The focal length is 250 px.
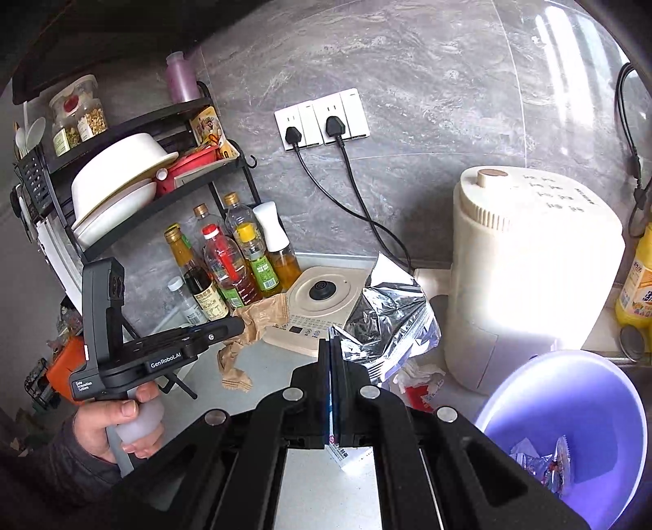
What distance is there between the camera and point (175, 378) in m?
0.355

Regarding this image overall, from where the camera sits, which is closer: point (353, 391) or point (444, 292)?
point (353, 391)

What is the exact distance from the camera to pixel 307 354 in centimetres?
40.7

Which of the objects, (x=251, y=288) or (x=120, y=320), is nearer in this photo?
(x=120, y=320)

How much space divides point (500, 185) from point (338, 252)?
0.404 meters

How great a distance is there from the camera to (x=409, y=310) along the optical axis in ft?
0.489

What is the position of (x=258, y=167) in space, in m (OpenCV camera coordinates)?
(-0.153, -0.254, 0.512)

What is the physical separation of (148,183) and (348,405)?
445 mm

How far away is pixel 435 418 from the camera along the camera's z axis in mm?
65

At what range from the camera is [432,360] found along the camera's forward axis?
0.349 meters

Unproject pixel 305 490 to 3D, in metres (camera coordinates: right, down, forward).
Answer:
(-0.026, 0.269, 0.235)

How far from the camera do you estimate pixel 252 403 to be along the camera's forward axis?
0.366 metres

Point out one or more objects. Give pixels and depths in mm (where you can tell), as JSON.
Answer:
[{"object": "silver foil bag", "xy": [387, 314], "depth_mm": 148}, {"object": "purple bin", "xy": [571, 412]}, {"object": "cream air fryer", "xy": [530, 277], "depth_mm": 155}, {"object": "white tissue", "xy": [420, 373], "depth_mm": 327}]

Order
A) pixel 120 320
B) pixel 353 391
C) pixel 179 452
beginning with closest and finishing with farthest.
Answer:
pixel 179 452, pixel 353 391, pixel 120 320

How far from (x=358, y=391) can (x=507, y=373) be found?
0.830 ft

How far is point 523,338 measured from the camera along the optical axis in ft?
0.608

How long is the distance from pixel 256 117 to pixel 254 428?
54.3 cm

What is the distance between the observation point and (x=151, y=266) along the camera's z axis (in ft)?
1.622
